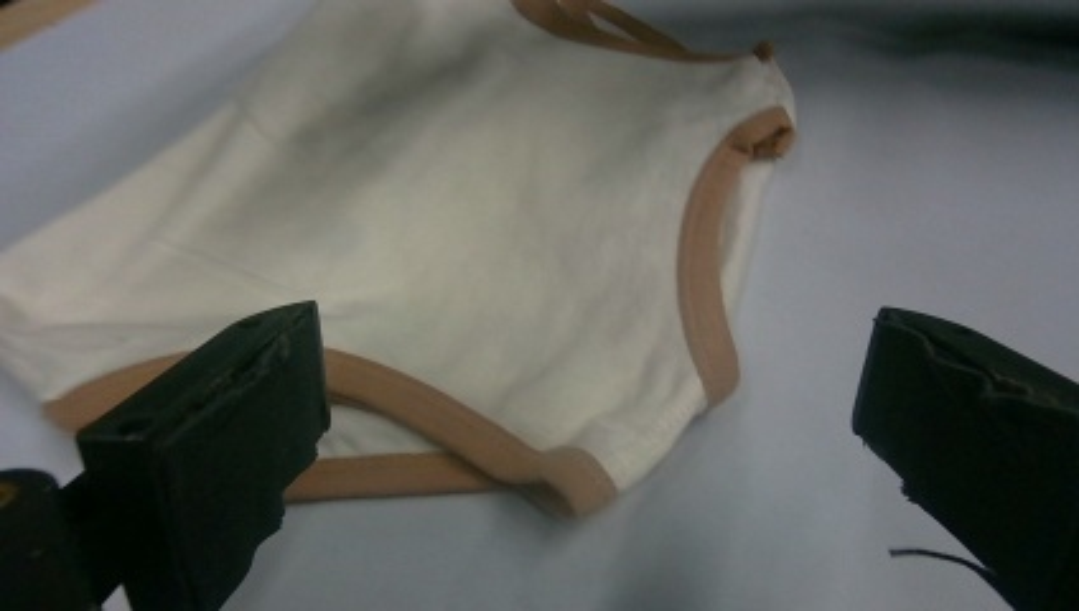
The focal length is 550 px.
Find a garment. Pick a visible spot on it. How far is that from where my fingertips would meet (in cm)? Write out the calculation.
Where the fingertips would meet: pixel (586, 342), depth ≈ 11.4 cm
Garment: pixel (446, 230), depth ≈ 19.3 cm
Forward = object depth - fingertip depth = 19.3 - 11.4 = 7.9 cm
Right of the fingertips ≈ -4.2 cm
Down from the fingertips ≈ -3.4 cm
Distance = √(forward² + right² + down²) = √(7.9² + (-4.2)² + (-3.4)²) = 9.6 cm
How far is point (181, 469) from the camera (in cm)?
5.6
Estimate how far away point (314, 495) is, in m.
0.139
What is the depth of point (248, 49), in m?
0.266
